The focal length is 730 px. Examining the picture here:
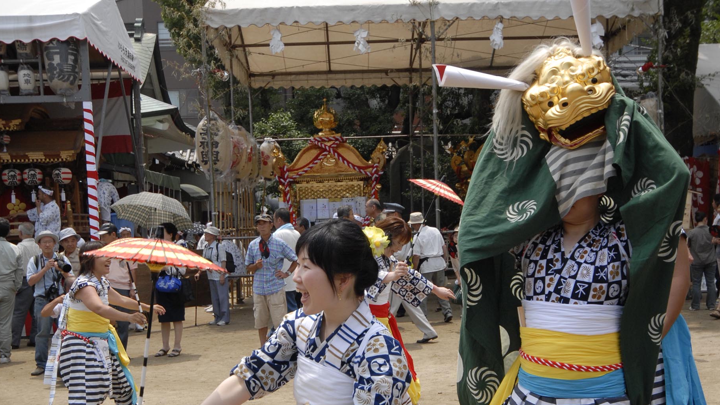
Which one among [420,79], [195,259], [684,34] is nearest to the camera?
[195,259]

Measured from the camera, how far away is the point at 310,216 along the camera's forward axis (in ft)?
44.8

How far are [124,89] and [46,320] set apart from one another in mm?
6440

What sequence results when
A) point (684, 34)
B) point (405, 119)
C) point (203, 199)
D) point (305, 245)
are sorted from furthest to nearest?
point (203, 199) > point (405, 119) > point (684, 34) > point (305, 245)

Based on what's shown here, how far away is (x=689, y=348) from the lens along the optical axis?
2525mm

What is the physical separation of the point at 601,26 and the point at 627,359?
7604mm

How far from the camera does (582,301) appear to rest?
237 centimetres

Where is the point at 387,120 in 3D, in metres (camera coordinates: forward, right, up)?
(19.29, 0.72, 2.16)

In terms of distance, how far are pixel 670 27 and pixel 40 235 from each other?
9509 millimetres

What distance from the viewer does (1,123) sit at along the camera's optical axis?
12775mm

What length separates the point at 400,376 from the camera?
6.53 feet

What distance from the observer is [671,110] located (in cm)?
1235

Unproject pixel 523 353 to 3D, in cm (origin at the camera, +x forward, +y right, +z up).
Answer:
(252, 56, -52)

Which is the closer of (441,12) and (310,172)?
(441,12)

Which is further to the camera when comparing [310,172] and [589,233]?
[310,172]

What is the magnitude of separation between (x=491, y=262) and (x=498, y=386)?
1.53 feet

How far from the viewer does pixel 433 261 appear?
1041cm

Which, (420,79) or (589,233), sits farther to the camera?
(420,79)

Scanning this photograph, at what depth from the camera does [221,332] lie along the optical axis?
10.8 metres

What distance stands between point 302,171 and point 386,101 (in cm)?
732

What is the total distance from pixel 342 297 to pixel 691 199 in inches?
452

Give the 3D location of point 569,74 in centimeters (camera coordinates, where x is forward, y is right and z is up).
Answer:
(250, 72, 44)

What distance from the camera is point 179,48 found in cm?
1636
